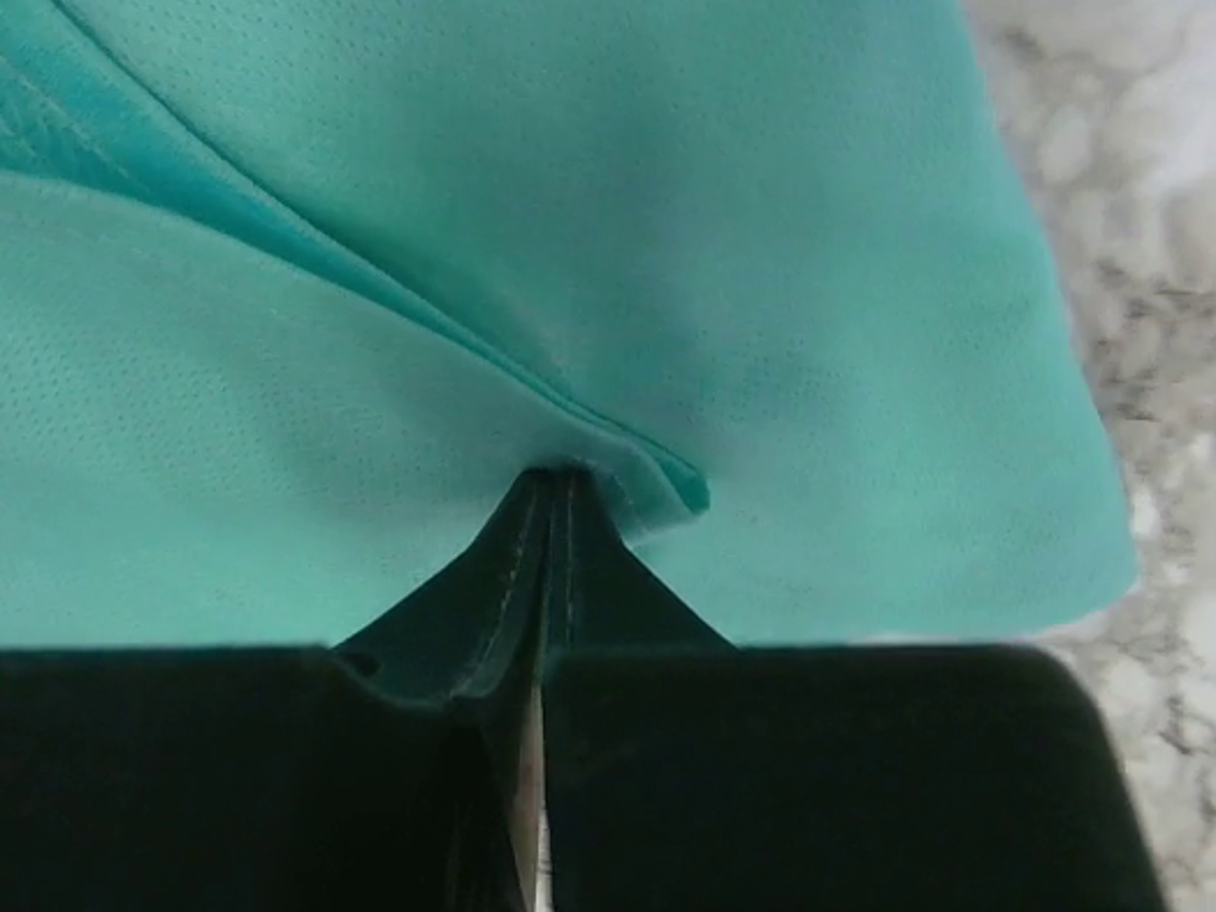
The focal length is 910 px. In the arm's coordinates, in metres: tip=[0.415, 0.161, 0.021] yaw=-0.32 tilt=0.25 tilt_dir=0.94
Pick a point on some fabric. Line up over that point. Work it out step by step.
Fabric: pixel (326, 168)
Going straight down, the gripper lands at: (556, 489)
Gap right in the picture: about -0.027 m
Gap up in the picture: about 0.056 m
Picture right, in the arm's axes = (cos(yaw), sin(yaw)) = (cos(-0.32), sin(-0.32)) = (0.949, -0.315)
Picture up, in the arm's axes = (-sin(yaw), cos(yaw)) = (0.315, 0.949)
Move = gap right * picture right + gap up * picture up = -0.027 * (0.949, -0.315) + 0.056 * (0.315, 0.949) = (-0.008, 0.062) m
Goal = tip + move = (0.415, 0.161) + (-0.008, 0.062) = (0.407, 0.223) m
Length of the move = sqrt((-0.008)^2 + 0.062^2) = 0.063 m
Already lined up (within 0.02 m)? 0.063 >= 0.02, so no
